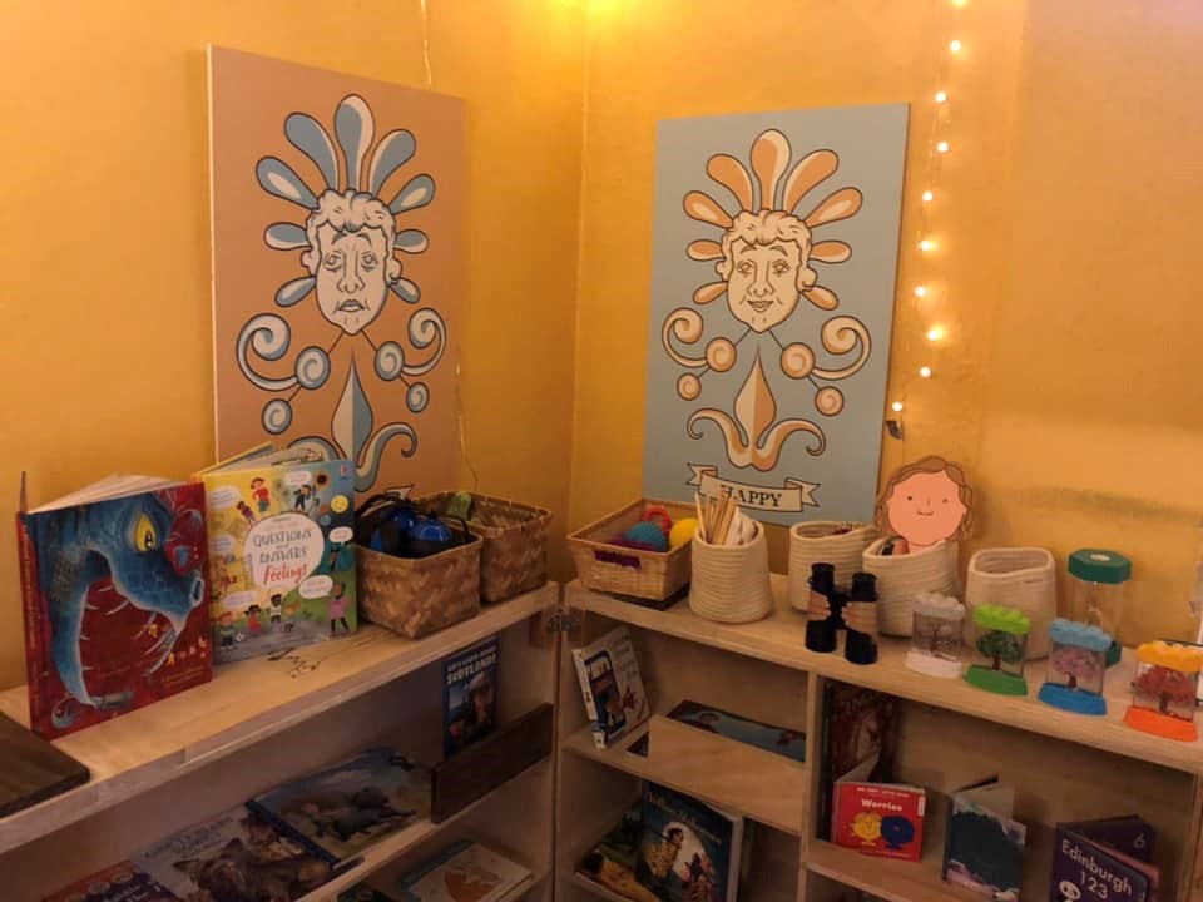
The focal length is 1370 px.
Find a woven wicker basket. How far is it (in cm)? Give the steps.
Location: (504, 543)
Edges: (454, 492), (539, 585)
Size in pixels = √((539 − 454)² + (585 − 492)²) = 126 px
Physical size ≈ 16.8 cm
Distance = focal length × physical size ÷ size in pixels = 1370 × 16.8 ÷ 126 = 182.7 cm
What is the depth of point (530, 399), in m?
2.122
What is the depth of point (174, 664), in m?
1.503
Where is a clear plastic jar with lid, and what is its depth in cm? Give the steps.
Location: (1099, 591)
Edges: (1093, 549), (1109, 665)
Size in pixels = √((1109 − 1093)² + (665 − 549)²) = 117 px
Physical size ≈ 14.8 cm
Distance = focal length × physical size ÷ size in pixels = 1370 × 14.8 ÷ 117 = 173.3 cm
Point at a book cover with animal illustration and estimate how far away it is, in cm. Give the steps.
Location: (114, 599)
Edges: (77, 729), (144, 479)
Size in pixels = √((144 − 77)² + (729 − 479)²) = 259 px
Physical size ≈ 27.5 cm
Distance = focal length × physical size ÷ size in pixels = 1370 × 27.5 ÷ 259 = 145.5 cm
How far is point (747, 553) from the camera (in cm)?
175.5
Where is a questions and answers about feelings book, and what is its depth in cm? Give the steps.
Location: (281, 550)
Edges: (273, 650), (286, 450)
Size in pixels = √((286 − 273)² + (650 − 450)²) = 200 px
Physical size ≈ 23.7 cm
Distance = focal length × physical size ÷ size in pixels = 1370 × 23.7 ÷ 200 = 162.3 cm
